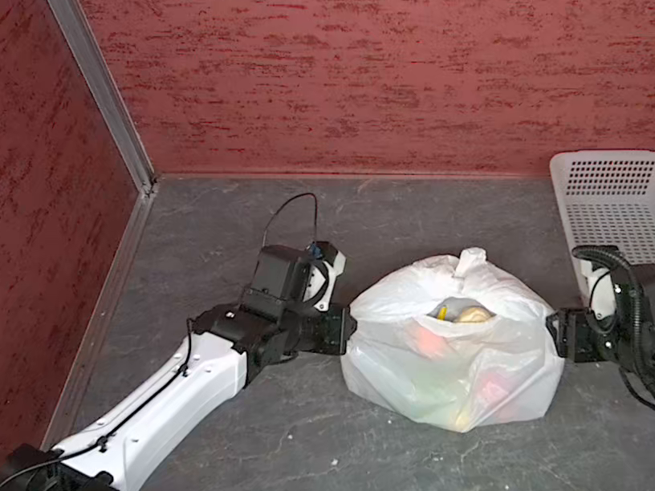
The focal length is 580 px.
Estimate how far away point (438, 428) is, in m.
0.869
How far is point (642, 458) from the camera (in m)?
0.880
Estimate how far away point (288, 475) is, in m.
0.851
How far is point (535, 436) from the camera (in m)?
0.893
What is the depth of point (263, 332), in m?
0.602
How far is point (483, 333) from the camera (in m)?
0.950
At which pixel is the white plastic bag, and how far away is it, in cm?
(461, 342), 93.0 cm
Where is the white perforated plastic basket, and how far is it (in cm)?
(650, 205), 118.2 cm
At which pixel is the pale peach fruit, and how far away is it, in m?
(459, 310), 0.999 m
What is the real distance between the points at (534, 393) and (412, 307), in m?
0.215
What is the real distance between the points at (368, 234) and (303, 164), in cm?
22.3
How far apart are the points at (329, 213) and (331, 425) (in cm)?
44.3
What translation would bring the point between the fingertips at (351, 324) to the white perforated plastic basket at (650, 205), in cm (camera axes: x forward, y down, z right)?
32.8, -19.1, 58.2
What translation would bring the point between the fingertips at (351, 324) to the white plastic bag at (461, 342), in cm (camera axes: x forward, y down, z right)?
7.5, 4.0, 16.9
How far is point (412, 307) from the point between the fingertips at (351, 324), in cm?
9.4
